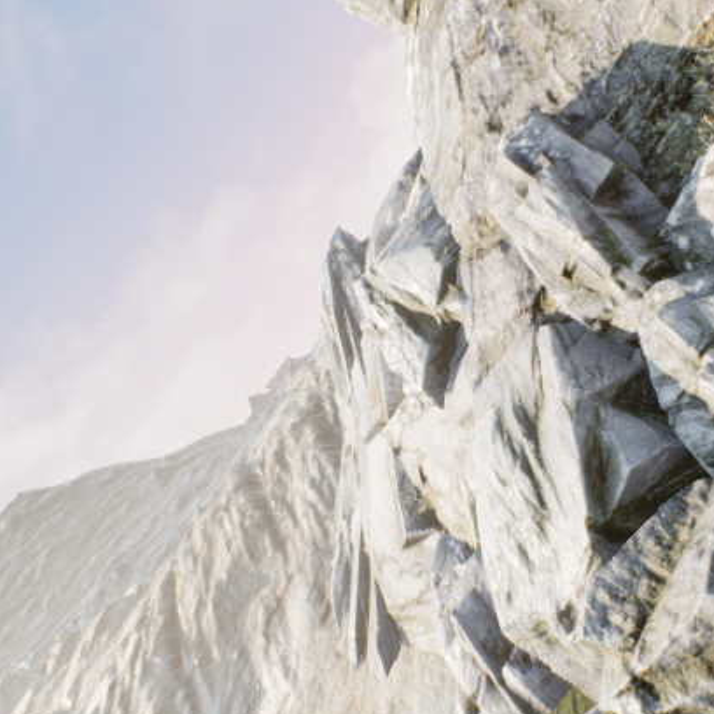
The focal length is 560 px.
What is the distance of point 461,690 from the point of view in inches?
529

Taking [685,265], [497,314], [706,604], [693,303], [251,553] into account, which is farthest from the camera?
[251,553]

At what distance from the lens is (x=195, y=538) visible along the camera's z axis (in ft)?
139

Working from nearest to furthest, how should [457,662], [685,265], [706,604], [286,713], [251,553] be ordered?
1. [706,604]
2. [685,265]
3. [457,662]
4. [286,713]
5. [251,553]

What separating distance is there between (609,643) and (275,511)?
30.8m

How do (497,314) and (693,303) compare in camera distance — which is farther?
(497,314)

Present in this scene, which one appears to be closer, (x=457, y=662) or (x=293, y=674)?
(x=457, y=662)

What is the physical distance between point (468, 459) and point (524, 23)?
10057 mm

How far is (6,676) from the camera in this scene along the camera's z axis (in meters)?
57.4

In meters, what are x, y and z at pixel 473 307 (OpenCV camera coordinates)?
(2.88, -1.17, 13.41)

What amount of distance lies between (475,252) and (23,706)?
5734cm

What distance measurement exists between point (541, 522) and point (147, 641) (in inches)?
1412

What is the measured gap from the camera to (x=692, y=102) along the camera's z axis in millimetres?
8449

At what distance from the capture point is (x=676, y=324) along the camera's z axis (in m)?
7.65

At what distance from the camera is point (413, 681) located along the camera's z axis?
1668cm

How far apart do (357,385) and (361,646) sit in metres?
9.92

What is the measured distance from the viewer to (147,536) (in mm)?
65138

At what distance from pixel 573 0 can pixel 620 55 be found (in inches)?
65.7

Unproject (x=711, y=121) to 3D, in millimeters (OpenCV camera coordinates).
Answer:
(5124, -3371, 7745)

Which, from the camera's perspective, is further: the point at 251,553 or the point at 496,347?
the point at 251,553

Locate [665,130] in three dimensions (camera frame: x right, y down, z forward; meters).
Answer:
(5.09, -3.69, 8.89)

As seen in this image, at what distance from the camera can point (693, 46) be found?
27.2 feet

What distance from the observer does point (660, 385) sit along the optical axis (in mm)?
8266
